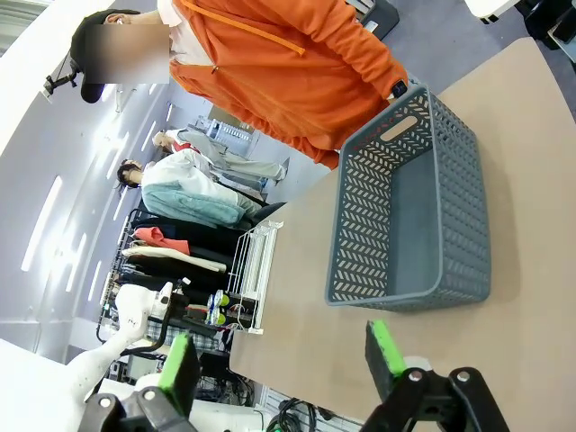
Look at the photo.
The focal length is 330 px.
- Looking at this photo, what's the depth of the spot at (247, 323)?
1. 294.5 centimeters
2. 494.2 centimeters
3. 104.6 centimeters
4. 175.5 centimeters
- 3. 104.6 centimeters
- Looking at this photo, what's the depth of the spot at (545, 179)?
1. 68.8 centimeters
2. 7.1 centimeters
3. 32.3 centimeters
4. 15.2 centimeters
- 3. 32.3 centimeters
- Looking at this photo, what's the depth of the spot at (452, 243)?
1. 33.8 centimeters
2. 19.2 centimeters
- 1. 33.8 centimeters
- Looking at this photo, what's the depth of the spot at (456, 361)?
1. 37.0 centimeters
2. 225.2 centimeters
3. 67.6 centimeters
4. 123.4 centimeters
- 1. 37.0 centimeters
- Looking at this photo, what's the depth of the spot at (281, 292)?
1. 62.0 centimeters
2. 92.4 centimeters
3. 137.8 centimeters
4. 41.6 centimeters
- 2. 92.4 centimeters
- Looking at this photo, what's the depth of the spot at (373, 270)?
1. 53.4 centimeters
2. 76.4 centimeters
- 1. 53.4 centimeters
